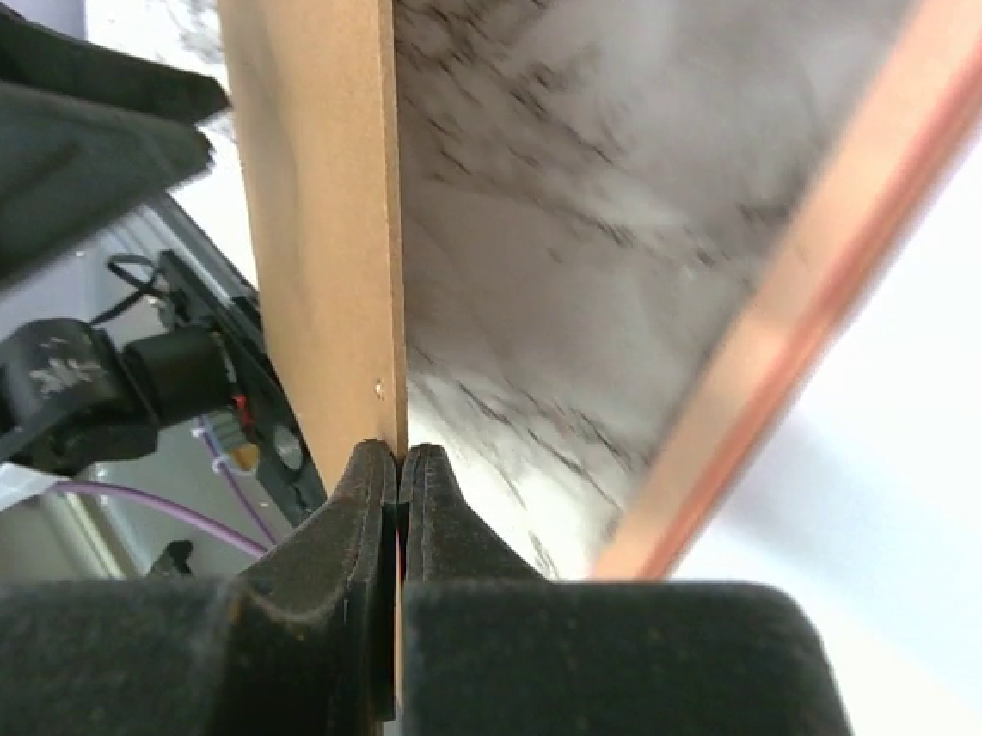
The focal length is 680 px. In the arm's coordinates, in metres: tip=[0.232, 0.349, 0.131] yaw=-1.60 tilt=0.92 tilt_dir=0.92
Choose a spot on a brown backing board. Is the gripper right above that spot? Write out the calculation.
Brown backing board: pixel (306, 18)
Spot straight below the gripper: (674, 337)
Offset right in the picture ≈ -0.047 m
Offset up in the picture ≈ 0.092 m
Picture right, in the arm's axes = (cos(yaw), sin(yaw)) = (cos(-1.60), sin(-1.60)) = (-0.029, -1.000)
Picture up, in the arm's axes = (-sin(yaw), cos(yaw)) = (1.000, -0.029)
Move = offset right × picture right + offset up × picture up = -0.047 × (-0.029, -1.000) + 0.092 × (1.000, -0.029) = (0.093, 0.044) m
Goal = tip + move = (0.232, 0.349) + (0.093, 0.044) = (0.325, 0.393) m
Distance to move = √(0.093² + 0.044²) = 0.103 m
Lined up (within 0.02 m)? 0.103 ≥ 0.02, so no
